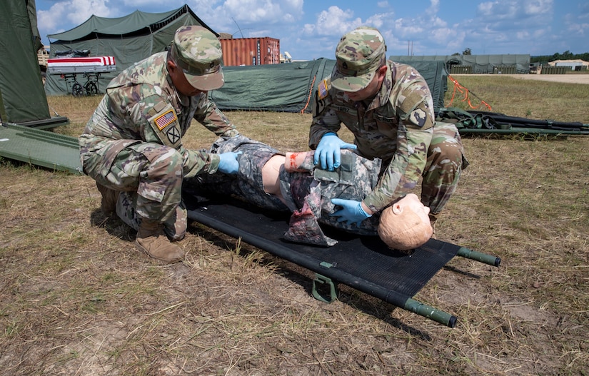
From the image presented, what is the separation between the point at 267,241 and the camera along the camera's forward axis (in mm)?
2555

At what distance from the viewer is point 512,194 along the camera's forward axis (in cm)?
420

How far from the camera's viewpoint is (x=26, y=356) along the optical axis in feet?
6.44

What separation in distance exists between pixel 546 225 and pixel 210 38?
3123 millimetres

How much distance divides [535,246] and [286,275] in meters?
1.95

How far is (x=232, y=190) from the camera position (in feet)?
10.8

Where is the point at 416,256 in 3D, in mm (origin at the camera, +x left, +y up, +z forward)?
(-753, -423, 2465)

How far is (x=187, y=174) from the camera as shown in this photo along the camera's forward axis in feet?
9.20

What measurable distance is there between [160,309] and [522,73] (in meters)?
42.2

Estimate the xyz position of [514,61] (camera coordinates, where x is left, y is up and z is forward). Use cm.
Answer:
(-2092, 1209, 3803)

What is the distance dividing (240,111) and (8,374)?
9137mm

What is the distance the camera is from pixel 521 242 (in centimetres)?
314

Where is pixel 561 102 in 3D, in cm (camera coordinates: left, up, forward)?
(-774, 248, 1159)

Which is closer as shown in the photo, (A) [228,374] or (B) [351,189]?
(A) [228,374]

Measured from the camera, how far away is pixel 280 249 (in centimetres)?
246

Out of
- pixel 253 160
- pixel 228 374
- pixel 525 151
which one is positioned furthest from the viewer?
pixel 525 151

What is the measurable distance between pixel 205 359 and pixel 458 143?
2.11 m

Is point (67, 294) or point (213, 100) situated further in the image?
point (213, 100)

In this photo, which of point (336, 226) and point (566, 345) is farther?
point (336, 226)

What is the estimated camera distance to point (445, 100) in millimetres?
11508

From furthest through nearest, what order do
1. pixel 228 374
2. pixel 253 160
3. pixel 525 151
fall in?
pixel 525 151
pixel 253 160
pixel 228 374

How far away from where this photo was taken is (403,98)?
101 inches

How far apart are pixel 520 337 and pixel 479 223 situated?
151 cm
